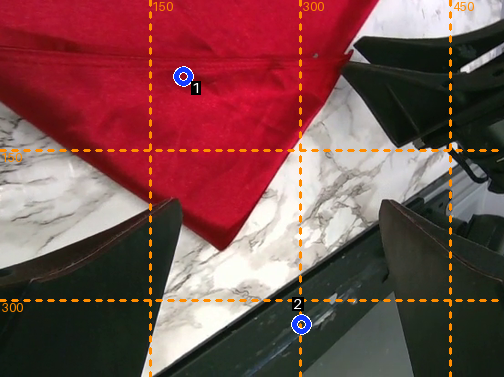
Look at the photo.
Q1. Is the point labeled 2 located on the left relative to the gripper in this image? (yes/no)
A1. No

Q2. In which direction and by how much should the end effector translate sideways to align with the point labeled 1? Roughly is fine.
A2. Left: 69 millimeters

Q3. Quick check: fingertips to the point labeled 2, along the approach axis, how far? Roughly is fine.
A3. 39 millimeters

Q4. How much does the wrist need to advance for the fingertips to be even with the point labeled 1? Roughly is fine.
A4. 119 millimeters

